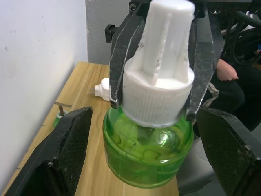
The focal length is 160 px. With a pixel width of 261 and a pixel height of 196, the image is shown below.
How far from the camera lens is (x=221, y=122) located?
0.074 m

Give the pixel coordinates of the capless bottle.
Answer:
(60, 116)

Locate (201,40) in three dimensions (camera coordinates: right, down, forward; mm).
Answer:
(33, -26, 74)

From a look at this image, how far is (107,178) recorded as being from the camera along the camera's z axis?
0.949ft

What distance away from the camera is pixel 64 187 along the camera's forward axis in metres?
0.062

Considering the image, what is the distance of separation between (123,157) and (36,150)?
0.041 meters

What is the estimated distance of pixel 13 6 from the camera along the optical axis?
266 millimetres

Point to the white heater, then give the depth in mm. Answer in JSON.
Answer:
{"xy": [102, 89], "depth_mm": 393}

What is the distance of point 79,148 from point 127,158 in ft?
0.079

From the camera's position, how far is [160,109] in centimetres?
6.3

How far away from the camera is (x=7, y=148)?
0.919 feet

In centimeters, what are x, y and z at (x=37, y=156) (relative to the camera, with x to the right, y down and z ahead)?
(-3.5, 2.2, 6.0)

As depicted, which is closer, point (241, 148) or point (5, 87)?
point (241, 148)

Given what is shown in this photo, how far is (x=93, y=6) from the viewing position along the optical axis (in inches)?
25.53

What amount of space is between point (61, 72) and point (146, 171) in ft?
1.551

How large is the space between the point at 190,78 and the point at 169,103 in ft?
0.048

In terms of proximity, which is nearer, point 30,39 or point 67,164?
point 67,164

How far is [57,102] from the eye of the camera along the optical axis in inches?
16.18

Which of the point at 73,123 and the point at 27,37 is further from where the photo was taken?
the point at 27,37
